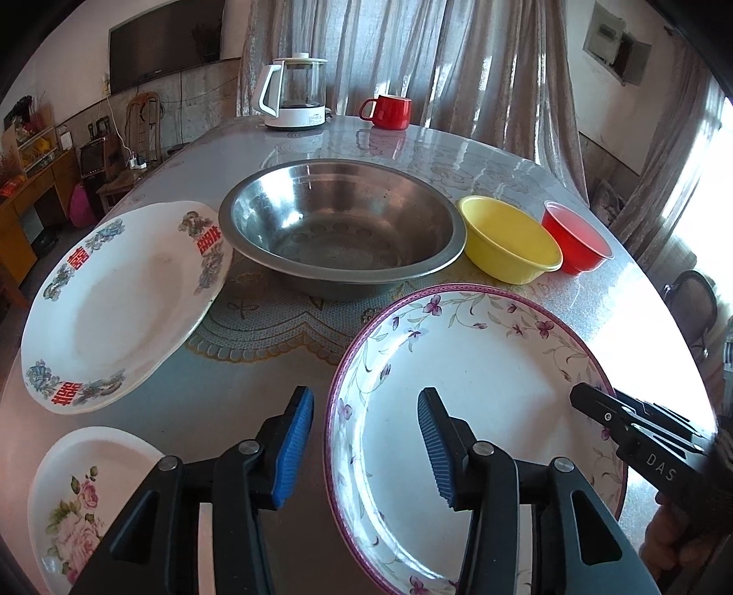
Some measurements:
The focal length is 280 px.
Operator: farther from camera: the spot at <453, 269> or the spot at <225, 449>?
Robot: spot at <453, 269>
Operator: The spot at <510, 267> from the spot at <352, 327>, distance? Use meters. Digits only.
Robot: 0.14
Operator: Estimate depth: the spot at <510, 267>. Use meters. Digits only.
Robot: 0.21
